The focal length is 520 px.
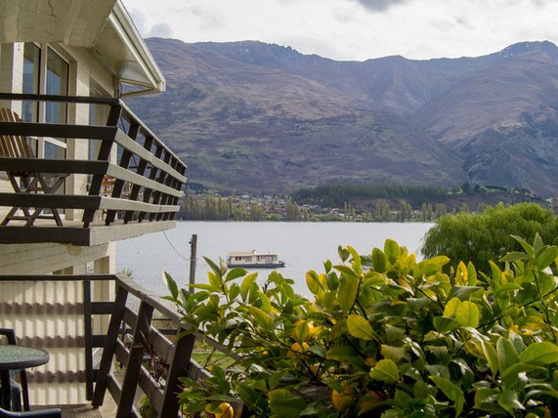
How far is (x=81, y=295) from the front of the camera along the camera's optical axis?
147 inches

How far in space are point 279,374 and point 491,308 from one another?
0.37 m

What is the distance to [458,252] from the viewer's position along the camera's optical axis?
30633mm

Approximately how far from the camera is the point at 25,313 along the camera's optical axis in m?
3.65

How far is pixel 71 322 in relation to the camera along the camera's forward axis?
12.4 ft

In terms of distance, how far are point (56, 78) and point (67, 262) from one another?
99.9 inches

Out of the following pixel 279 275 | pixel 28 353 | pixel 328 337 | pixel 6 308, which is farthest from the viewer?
pixel 6 308

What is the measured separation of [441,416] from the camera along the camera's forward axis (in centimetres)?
70

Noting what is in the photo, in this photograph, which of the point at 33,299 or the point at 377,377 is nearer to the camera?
the point at 377,377

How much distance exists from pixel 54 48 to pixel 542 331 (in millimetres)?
6979

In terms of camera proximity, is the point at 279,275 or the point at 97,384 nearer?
the point at 279,275

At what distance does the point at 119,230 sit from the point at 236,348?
335cm

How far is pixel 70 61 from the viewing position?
7.19 meters

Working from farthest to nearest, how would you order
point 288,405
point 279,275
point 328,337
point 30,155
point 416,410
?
point 30,155, point 279,275, point 328,337, point 288,405, point 416,410

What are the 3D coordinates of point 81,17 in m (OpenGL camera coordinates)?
(-1.10, 1.07, -2.86)

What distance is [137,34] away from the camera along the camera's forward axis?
24.0 ft

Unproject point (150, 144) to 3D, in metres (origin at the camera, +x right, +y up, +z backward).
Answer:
(-1.22, 0.61, -4.86)

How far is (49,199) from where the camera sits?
10.2 ft

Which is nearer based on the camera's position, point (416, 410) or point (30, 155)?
point (416, 410)

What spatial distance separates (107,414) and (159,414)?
2061 millimetres

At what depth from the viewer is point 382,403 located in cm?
69

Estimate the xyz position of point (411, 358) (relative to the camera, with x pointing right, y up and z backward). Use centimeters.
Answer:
(20, -23, -80)

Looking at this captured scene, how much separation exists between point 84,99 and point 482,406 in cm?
319
